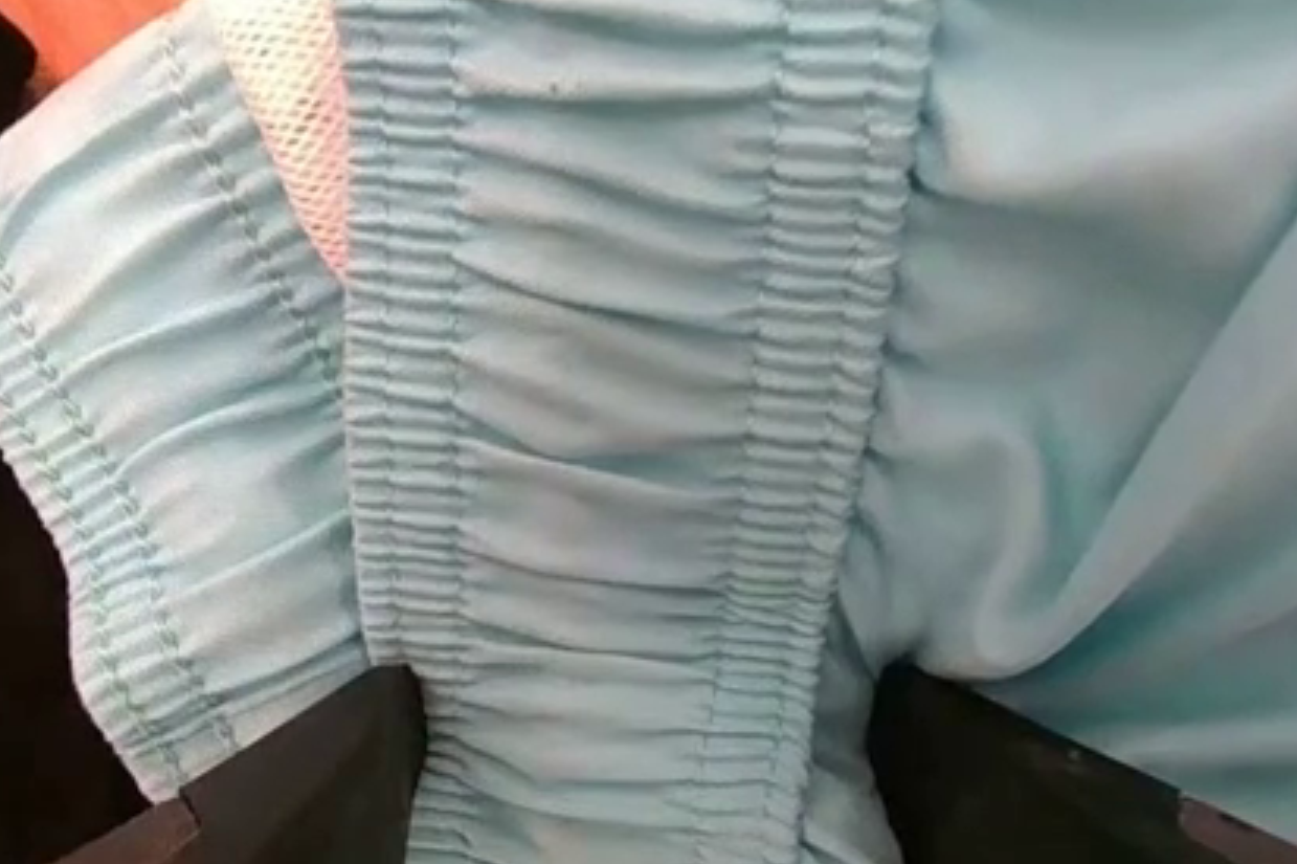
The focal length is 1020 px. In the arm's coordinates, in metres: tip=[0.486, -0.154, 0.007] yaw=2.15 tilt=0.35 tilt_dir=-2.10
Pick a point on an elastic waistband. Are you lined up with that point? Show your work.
Elastic waistband: pixel (601, 793)
Where the gripper would land: (642, 714)
Gap right in the image: about -0.003 m
Gap up in the image: about -0.005 m
Image right, in the arm's axes = (cos(yaw), sin(yaw)) = (cos(2.15), sin(2.15)) = (-0.547, 0.837)
Image up, in the arm's axes = (-sin(yaw), cos(yaw)) = (-0.837, -0.547)
Move = gap right * image right + gap up * image up = -0.003 * (-0.547, 0.837) + (-0.005) * (-0.837, -0.547) = (0.006, 0.000) m
Target = tip + move = (0.486, -0.154) + (0.006, 0.000) = (0.492, -0.154) m
Length of the move = sqrt(0.006^2 + 0.000^2) = 0.006 m
Lined up (within 0.02 m)? 0.006 < 0.02, so yes
